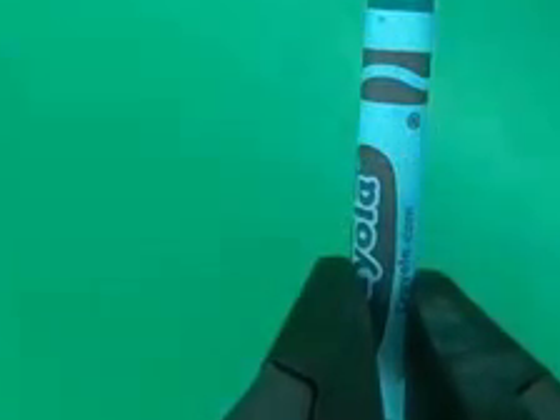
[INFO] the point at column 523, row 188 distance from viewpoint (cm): 16.1
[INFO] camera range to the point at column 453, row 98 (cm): 16.6
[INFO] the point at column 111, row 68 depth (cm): 18.4
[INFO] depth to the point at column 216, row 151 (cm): 17.6
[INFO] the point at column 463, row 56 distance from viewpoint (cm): 16.7
